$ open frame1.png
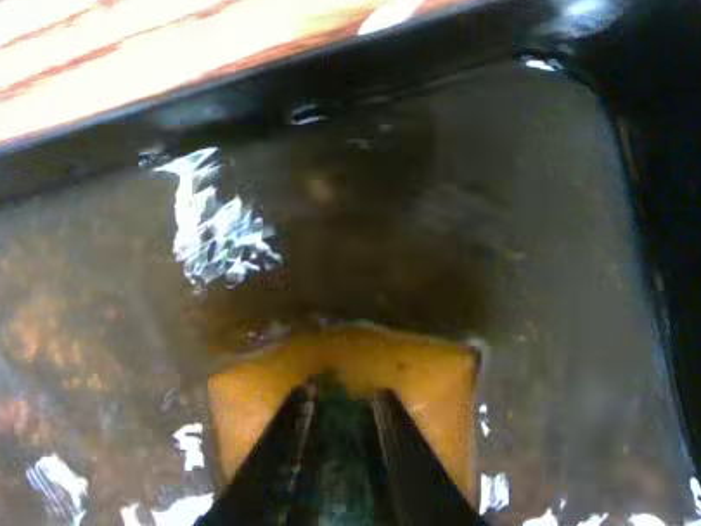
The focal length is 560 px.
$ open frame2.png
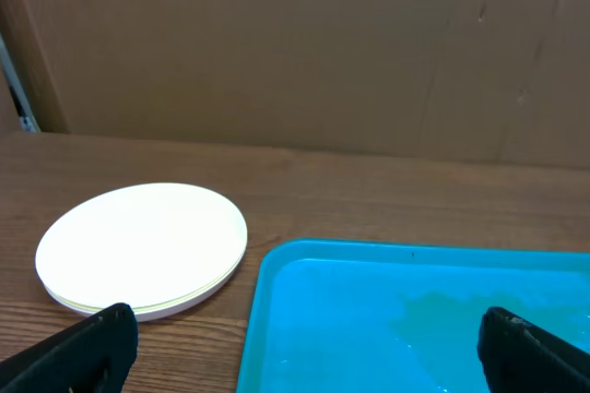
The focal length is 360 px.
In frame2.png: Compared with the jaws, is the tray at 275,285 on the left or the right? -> Left
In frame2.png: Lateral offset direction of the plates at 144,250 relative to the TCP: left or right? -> Left
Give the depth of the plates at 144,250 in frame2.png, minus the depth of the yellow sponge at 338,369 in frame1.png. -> 10.7 in
